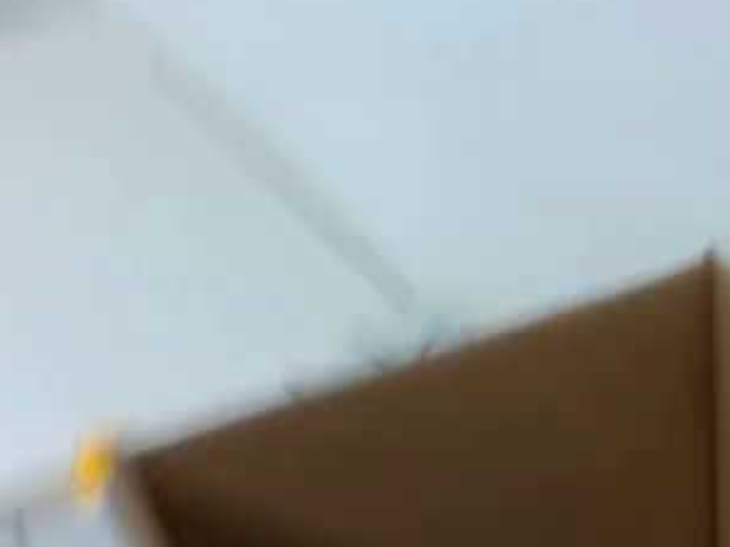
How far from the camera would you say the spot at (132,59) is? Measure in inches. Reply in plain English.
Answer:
The spot at (132,59) is at a depth of 41.7 in.
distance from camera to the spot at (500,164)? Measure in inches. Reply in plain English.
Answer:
Measured from the camera, the spot at (500,164) is 23.8 in away.
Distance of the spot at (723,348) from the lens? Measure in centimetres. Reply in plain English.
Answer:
From where the picture was taken, the spot at (723,348) is about 47.4 cm away.
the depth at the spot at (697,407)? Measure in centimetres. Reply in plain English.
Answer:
From the viewpoint of this photo, the spot at (697,407) is 48.5 cm away.
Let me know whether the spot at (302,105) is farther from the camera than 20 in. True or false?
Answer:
true
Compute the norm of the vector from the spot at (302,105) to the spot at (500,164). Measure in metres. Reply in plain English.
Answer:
A string stretched from the spot at (302,105) to the spot at (500,164) would measure 0.216 m.
